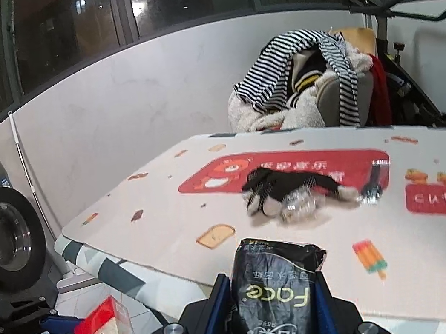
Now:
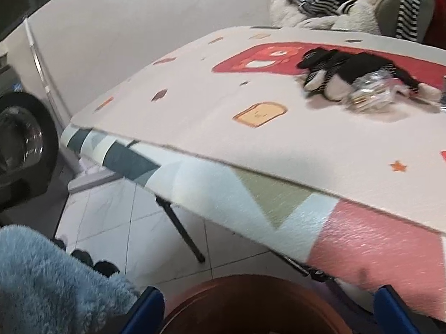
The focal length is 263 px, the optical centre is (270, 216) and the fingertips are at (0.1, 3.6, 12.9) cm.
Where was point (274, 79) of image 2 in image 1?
[227, 199]
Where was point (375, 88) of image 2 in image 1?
[298, 203]
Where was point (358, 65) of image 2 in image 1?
[284, 185]
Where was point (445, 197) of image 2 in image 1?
[352, 283]
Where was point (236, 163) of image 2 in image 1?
[200, 280]
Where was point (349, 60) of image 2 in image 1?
[277, 181]
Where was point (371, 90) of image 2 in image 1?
[295, 206]
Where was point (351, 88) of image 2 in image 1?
[281, 205]
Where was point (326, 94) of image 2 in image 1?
[264, 212]
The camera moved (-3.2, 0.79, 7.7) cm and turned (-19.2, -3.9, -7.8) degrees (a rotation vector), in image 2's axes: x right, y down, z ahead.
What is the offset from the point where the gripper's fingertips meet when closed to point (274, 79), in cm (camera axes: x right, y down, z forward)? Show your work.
Same point in image 1: (227, 199)
Lens distortion: too large to triangulate
Depth: about 29.7 cm
Right of the camera: about 0.5 cm
Down from the camera: about -17.1 cm
From the fingertips = (right, down, depth) - fingertips = (0.5, -17.1, 29.7) - (0.1, 3.6, 12.9) = (0.4, -20.7, 16.8) cm
Between the fingers? no
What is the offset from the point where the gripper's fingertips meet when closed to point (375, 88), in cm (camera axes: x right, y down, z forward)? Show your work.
Same point in image 1: (298, 203)
Lens distortion: too large to triangulate
Depth: about 20.5 cm
Right of the camera: about 9.6 cm
Down from the camera: about -11.7 cm
From the fingertips = (right, down, depth) - fingertips = (9.6, -11.7, 20.5) - (0.1, 3.6, 12.9) = (9.5, -15.3, 7.6) cm
Between the fingers? no
